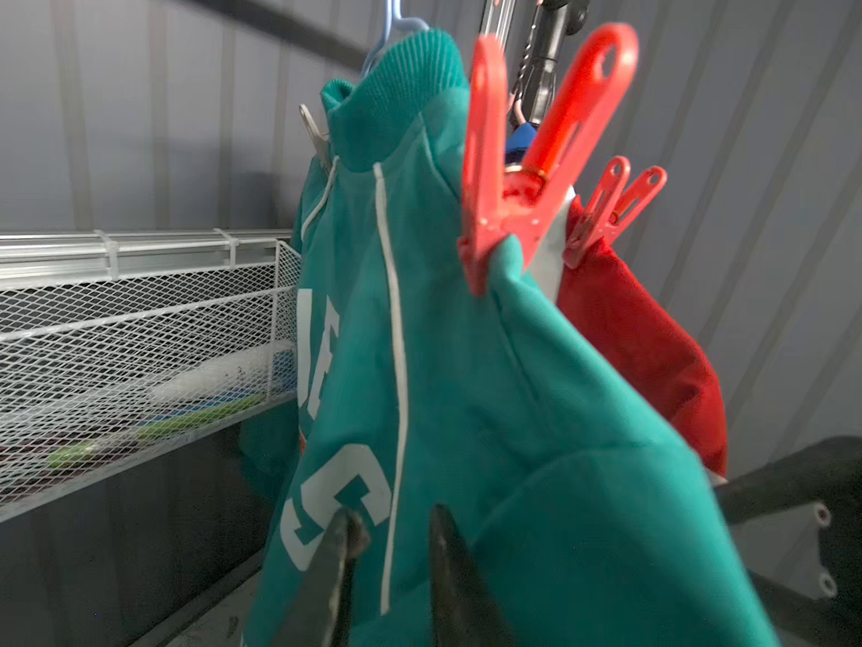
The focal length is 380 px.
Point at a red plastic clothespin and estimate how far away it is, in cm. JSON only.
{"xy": [614, 207], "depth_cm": 19.3}
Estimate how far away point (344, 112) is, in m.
0.211
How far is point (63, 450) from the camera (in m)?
0.242
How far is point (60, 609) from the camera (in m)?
0.384
